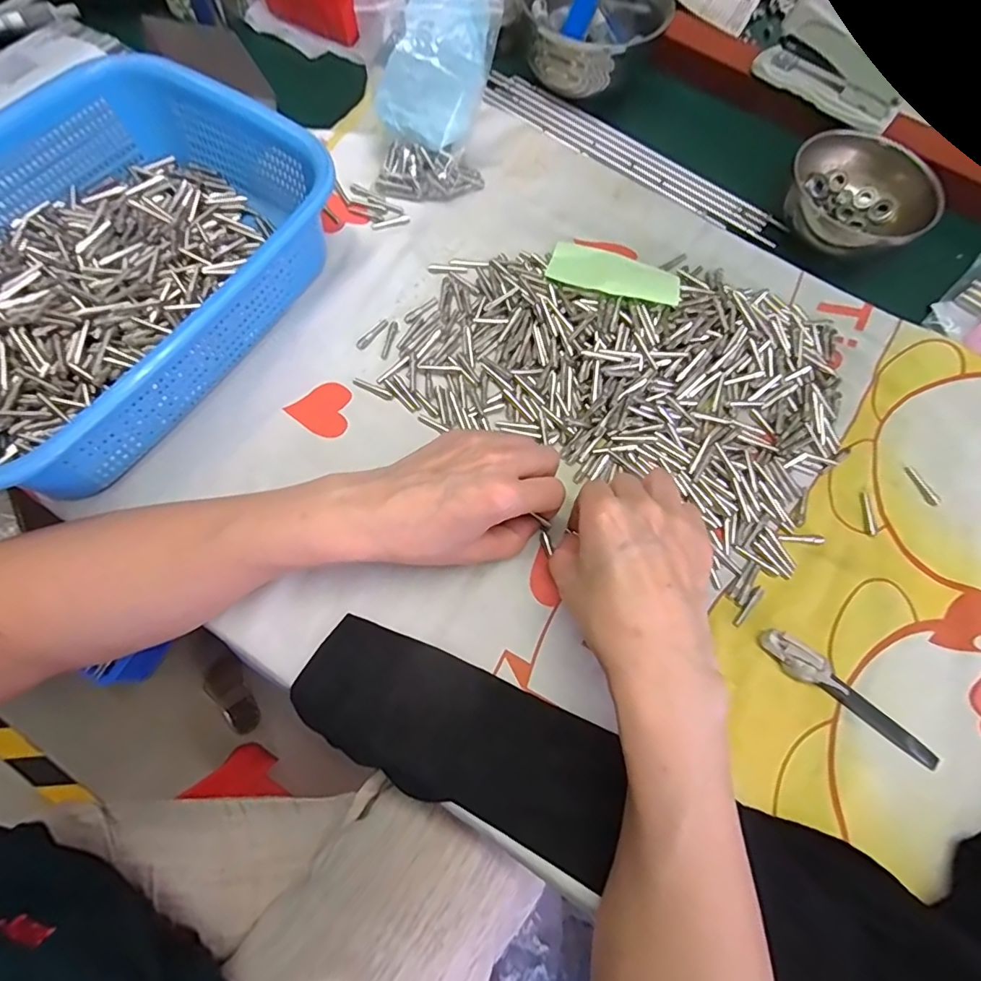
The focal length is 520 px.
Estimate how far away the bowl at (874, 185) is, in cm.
39.6
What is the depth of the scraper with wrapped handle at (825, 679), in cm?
28.3
